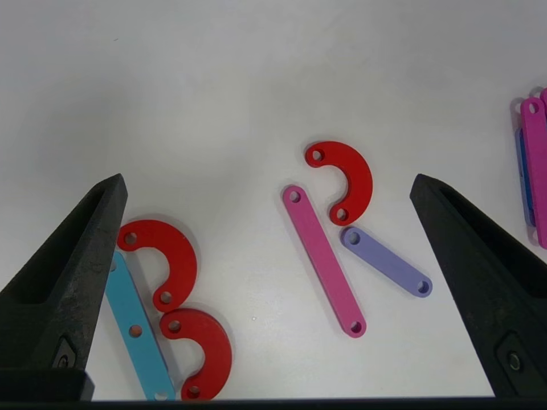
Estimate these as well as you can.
[request] So how much further back is the spot at pixel [505, 55] than the spot at pixel [179, 151], then? Tell me briefly.
[reply] Approximately 0.06 m.
[request] depth of the spot at pixel [267, 285]
Tell me briefly.
[reply] Roughly 0.29 m.
[request] What's the camera depth reading for the spot at pixel [388, 316]? Tell me briefly.
[reply] About 0.31 m.
[request] How much distance separates the camera from the spot at pixel [338, 271]? Tell me briefly.
[reply] Approximately 0.29 m.
[request] I want to know how far the spot at pixel [215, 208] is from the camera. Tell me briefly.
[reply] That's 0.28 m.
